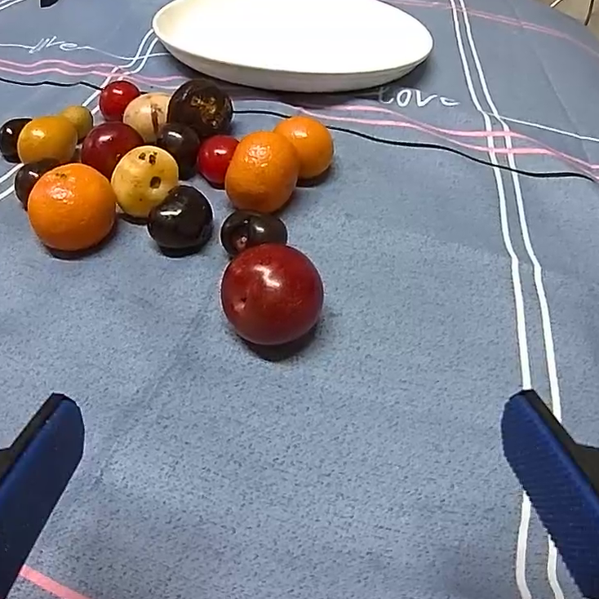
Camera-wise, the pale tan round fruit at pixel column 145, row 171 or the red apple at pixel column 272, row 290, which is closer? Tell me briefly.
Should be the red apple.
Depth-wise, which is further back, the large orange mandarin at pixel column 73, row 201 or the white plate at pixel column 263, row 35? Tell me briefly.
Looks like the white plate.
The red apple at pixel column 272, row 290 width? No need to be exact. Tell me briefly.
Close to 4 cm.
